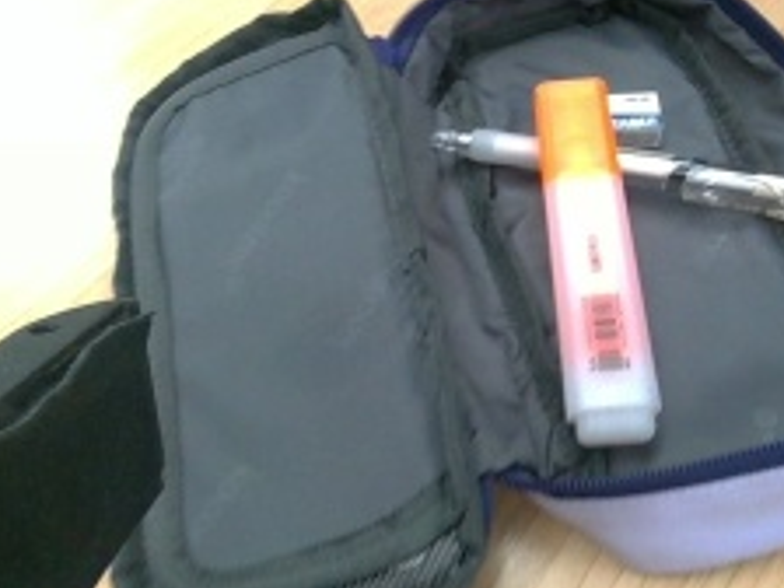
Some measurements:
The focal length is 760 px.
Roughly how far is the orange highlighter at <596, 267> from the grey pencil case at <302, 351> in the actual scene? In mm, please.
approx. 87 mm
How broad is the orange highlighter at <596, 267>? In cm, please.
approx. 2.4 cm
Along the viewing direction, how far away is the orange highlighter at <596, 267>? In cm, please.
approx. 21.8 cm
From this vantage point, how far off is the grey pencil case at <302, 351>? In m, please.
approx. 0.216 m
